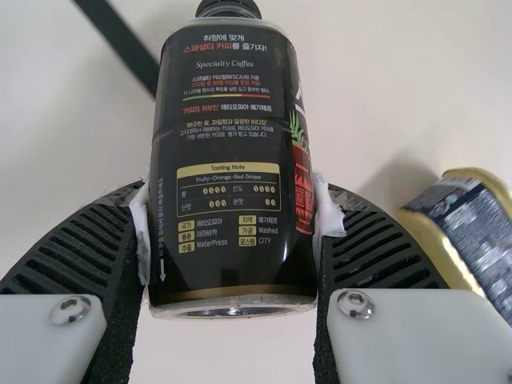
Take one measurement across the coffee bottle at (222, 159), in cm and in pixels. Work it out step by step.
True size: about 5.4 cm
Endpoints: (150, 159), (310, 159)
Size in the image = 310 - 150 = 160 px
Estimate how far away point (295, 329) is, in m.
0.22
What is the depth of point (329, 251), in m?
0.09
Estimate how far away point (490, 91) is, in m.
0.24
